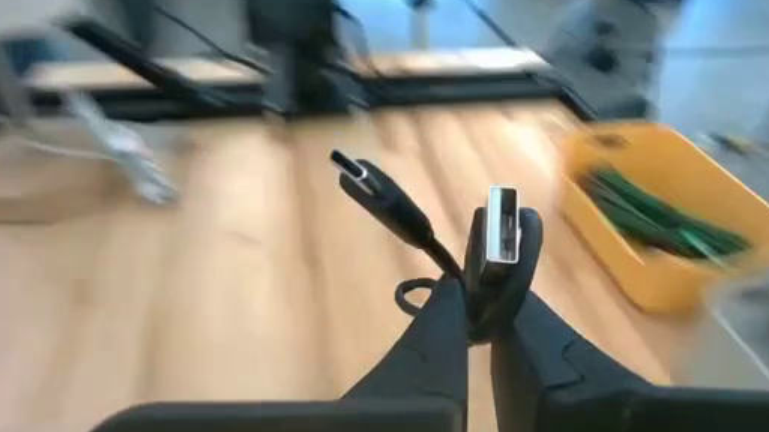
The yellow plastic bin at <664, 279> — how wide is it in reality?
approximately 0.202 m
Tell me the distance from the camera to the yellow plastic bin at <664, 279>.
approximately 0.396 m
